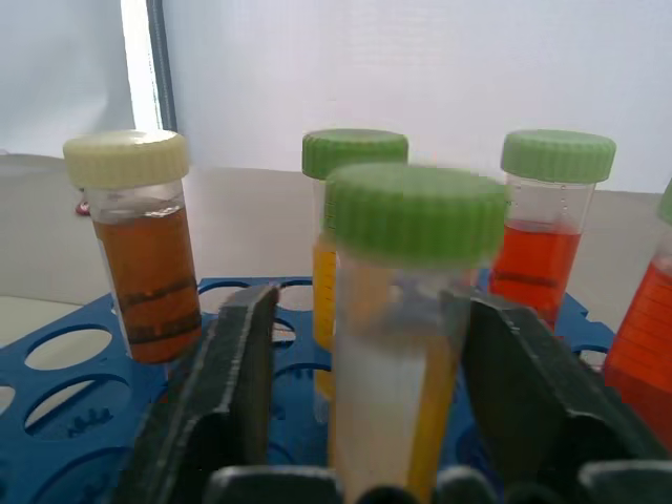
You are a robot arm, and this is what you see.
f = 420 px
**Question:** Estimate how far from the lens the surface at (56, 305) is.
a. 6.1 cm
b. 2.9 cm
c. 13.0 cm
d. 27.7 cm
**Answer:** d

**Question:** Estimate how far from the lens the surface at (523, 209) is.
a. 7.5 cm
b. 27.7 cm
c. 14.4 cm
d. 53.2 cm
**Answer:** c

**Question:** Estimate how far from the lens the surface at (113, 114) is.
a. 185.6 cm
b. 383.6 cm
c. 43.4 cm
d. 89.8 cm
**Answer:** d

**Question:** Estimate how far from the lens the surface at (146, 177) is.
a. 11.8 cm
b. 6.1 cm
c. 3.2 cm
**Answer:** a

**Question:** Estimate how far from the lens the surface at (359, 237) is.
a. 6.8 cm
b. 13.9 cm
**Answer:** a

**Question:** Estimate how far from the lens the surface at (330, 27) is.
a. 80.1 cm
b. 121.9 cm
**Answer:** a

